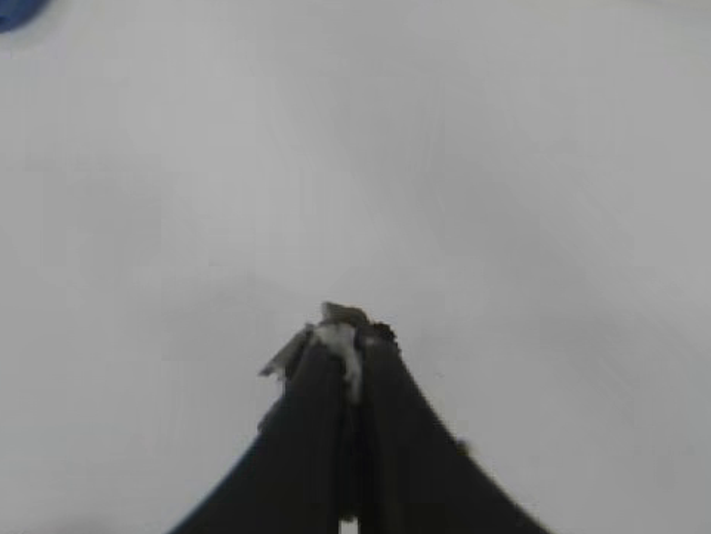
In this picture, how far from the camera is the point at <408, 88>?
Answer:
0.193m
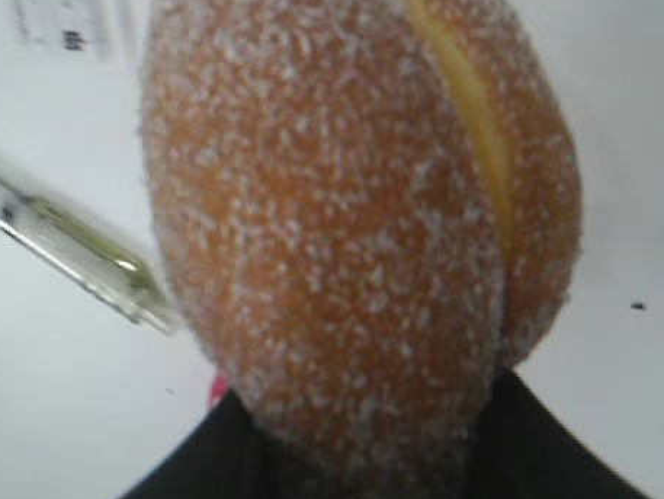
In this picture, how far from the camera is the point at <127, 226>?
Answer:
0.223m
